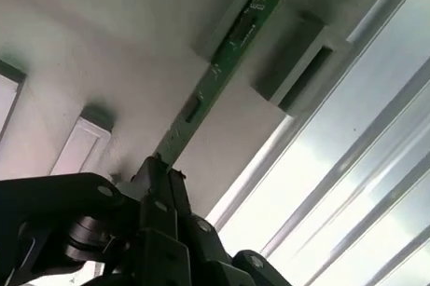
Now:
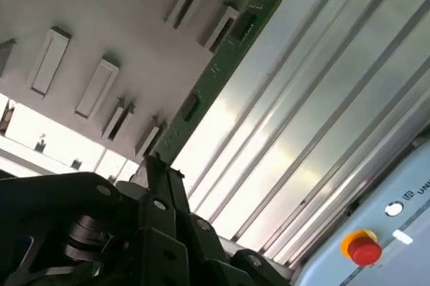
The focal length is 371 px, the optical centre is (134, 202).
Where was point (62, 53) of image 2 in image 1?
[10, 107]
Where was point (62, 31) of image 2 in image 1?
[8, 67]
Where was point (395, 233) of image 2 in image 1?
out of view
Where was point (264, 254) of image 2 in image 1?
out of view
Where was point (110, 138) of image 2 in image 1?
hidden
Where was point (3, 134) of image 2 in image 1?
out of view
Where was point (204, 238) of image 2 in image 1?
on the gripper
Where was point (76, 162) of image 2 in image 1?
hidden
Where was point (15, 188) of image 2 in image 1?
on the gripper
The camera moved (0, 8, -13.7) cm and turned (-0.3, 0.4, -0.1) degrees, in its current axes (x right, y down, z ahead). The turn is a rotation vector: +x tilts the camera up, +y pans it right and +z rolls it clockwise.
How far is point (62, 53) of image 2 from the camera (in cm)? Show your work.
Match in image 1: (10, 107)
Lens distortion: small
With the camera's turn undone = (10, 107) rotated by (0.3, -0.4, 0.1) degrees = (7, 104)
Parallax in x = 7 − 62 = -55 px
Pixels from centre = 7 − 134 = -127 px
Depth = (focal length × move right − pixels from centre × move ahead) / parallax = (371 × 0 − (-127) × (-13.7)) / (-55) = (0 − 1739.9) / (-55) = -1739.9 / (-55) = 31.6 cm
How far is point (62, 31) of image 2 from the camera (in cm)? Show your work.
Match in image 1: (8, 67)
Lens distortion: small
With the camera's turn undone = (8, 67) rotated by (0.3, -0.4, 0.1) degrees = (5, 64)
Parallax in x = 5 − 62 = -57 px
Pixels from centre = 5 − 134 = -129 px
Depth = (focal length × move right − pixels from centre × move ahead) / parallax = (371 × 0 − (-129) × (-13.7)) / (-57) = (0 − 1767.3) / (-57) = -1767.3 / (-57) = 31.0 cm
